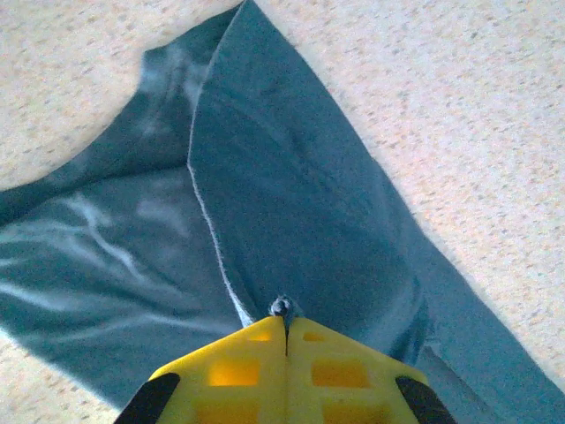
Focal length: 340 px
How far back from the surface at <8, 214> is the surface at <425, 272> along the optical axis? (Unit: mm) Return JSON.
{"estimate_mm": 72}
